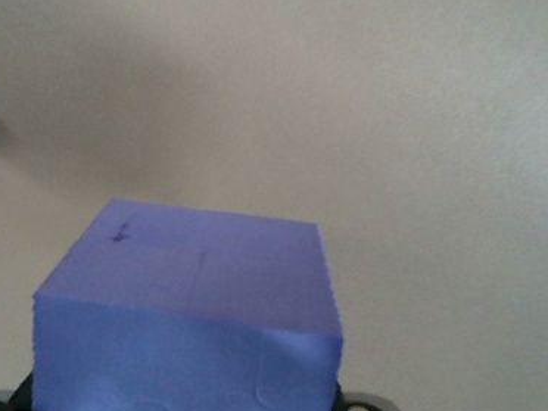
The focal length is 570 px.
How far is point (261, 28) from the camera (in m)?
0.24
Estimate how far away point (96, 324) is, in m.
0.11
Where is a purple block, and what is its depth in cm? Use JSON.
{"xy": [187, 339], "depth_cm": 10.9}
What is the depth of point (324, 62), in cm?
24.6
